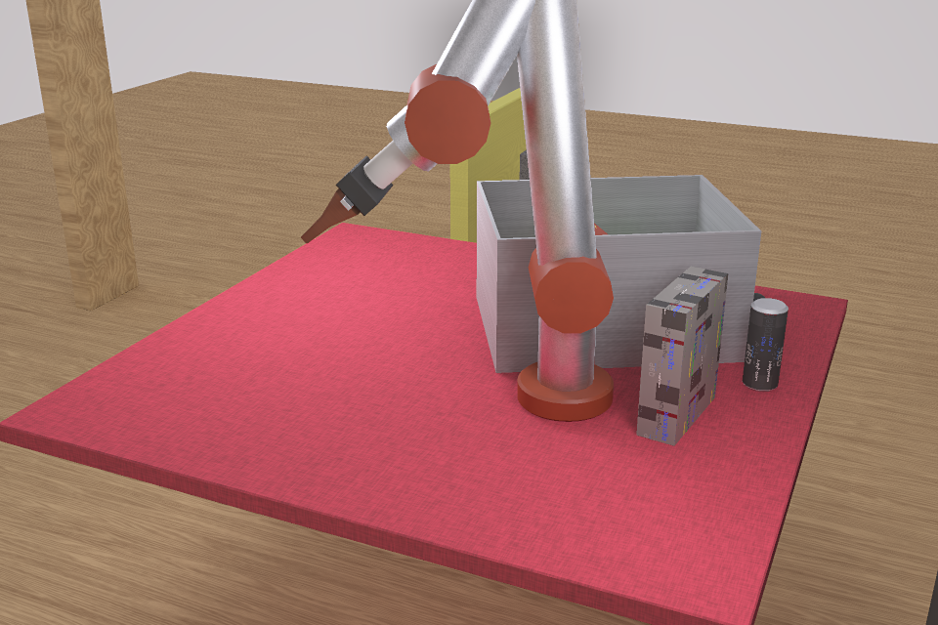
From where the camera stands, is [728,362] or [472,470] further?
[728,362]

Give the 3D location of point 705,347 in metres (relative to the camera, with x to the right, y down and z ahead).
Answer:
(0.330, 0.048, 1.465)

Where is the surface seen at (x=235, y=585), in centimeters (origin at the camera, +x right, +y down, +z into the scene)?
(-49.9, 58.4, 225.3)

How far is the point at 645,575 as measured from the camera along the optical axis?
1182mm

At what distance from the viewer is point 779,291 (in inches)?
76.36

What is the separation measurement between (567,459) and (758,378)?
1.168 feet

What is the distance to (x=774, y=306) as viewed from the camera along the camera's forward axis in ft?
5.055

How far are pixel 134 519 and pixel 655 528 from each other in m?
1.595

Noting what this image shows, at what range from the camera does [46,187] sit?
489.2cm

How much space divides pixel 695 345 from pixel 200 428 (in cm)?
69.6

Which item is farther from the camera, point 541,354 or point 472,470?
point 541,354

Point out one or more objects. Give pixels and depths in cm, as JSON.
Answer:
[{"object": "box", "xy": [681, 354], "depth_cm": 138.1}]

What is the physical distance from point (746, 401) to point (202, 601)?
126.0 centimetres

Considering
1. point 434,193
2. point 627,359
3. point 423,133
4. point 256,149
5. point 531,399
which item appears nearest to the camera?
point 423,133

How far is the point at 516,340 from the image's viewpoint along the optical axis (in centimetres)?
161.9

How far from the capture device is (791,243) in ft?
13.779

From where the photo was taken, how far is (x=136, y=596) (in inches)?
87.44

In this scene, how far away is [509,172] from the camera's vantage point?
3678 millimetres
